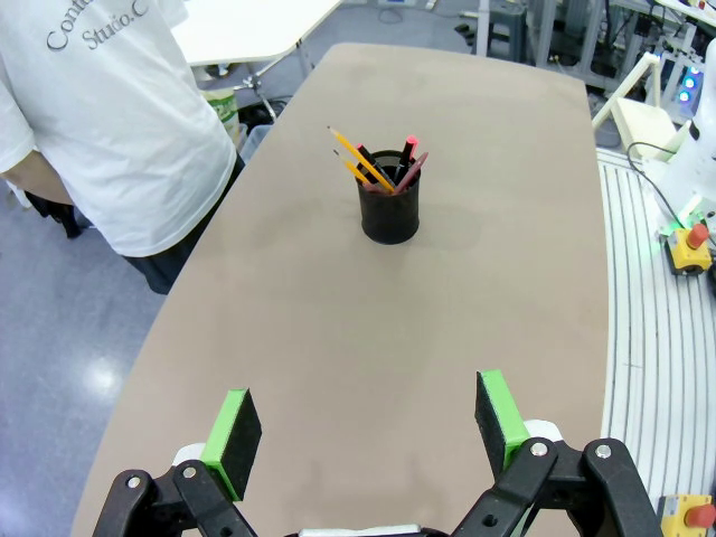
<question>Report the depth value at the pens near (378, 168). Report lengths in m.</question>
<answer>0.500 m</answer>
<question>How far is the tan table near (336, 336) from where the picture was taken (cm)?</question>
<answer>49.8 cm</answer>
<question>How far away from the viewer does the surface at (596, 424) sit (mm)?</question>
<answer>404 mm</answer>
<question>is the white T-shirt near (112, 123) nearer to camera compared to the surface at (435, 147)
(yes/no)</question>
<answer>yes</answer>
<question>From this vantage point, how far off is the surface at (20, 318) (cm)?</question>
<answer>169.2 cm</answer>
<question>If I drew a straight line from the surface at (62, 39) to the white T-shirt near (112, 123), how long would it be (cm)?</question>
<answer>17.2 cm</answer>
